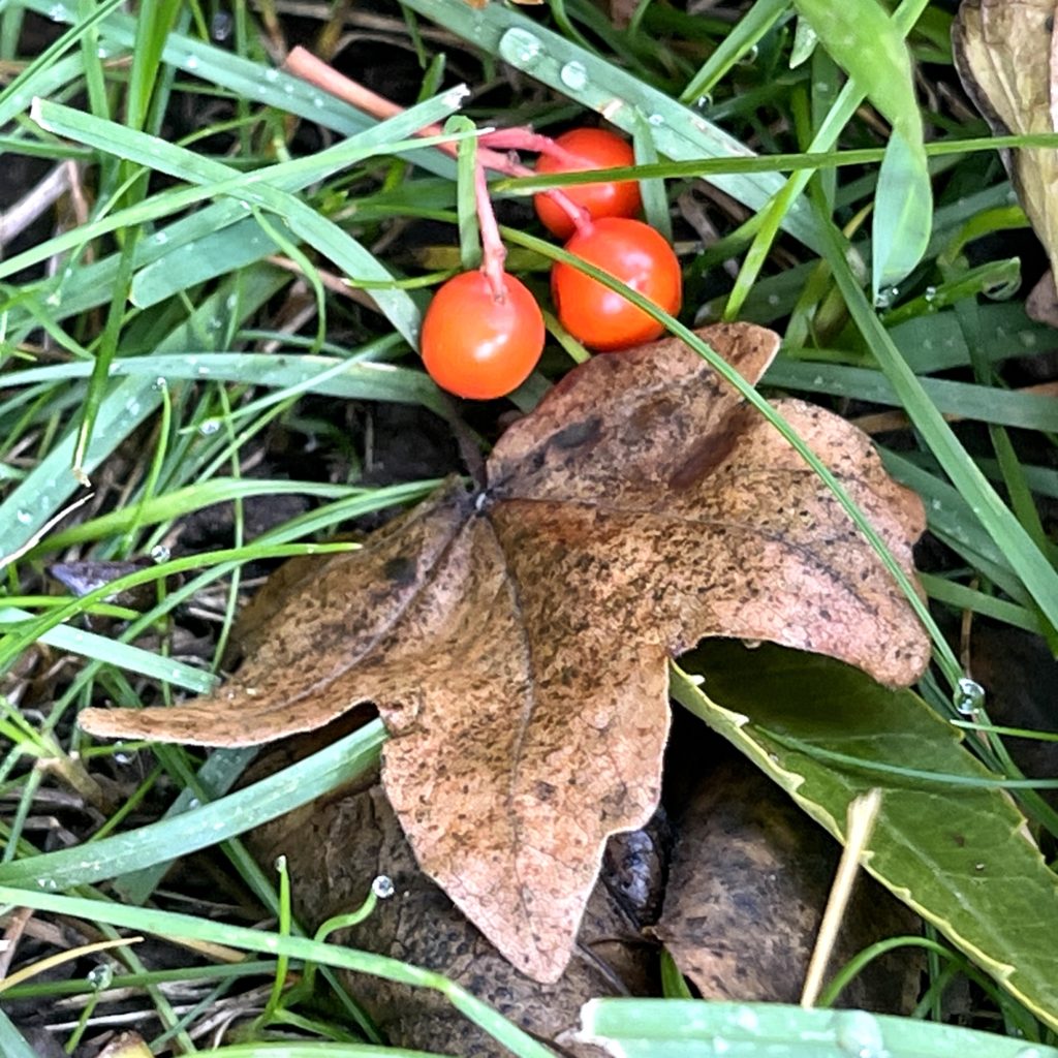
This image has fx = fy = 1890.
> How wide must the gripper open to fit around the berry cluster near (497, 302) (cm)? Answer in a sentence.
The estimated width of the berry cluster near (497, 302) is 2.1 centimeters.
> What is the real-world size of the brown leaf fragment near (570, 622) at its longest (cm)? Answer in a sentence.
The length of the brown leaf fragment near (570, 622) is about 5.3 centimeters.
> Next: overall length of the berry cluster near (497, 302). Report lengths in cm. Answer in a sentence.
The actual length of the berry cluster near (497, 302) is close to 3.1 centimeters.
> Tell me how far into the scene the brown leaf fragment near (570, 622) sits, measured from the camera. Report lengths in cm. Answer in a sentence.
Seen from the camera, the brown leaf fragment near (570, 622) lies at a depth of 12.4 centimeters.
